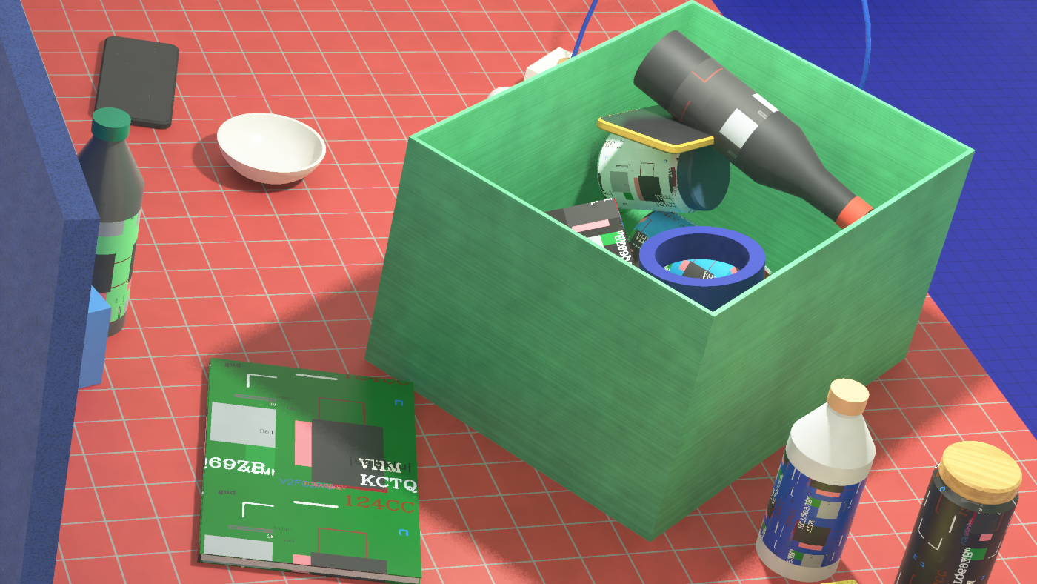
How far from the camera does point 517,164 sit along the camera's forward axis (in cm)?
234.1

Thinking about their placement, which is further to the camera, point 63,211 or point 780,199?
point 780,199

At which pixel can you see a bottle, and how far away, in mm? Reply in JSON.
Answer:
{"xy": [743, 126], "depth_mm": 2327}

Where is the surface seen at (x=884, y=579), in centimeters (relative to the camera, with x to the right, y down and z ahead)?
(29.0, 22.9, 219.0)

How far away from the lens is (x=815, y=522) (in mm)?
2135

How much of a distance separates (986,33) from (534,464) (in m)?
3.009

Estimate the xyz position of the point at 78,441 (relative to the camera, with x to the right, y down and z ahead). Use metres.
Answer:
(-0.341, 0.116, 2.138)

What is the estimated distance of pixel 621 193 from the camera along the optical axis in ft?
7.912

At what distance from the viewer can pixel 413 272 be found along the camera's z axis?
87.70 inches

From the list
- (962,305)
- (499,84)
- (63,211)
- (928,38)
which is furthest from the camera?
(928,38)

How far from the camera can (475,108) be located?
2234 mm

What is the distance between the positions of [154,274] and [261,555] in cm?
37.4

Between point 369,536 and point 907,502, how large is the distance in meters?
0.473

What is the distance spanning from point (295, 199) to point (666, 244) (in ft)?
1.328

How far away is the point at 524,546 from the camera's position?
2.137 meters

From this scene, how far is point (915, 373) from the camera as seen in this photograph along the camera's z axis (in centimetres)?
244.1

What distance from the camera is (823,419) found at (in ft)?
6.923

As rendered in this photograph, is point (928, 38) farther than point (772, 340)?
Yes
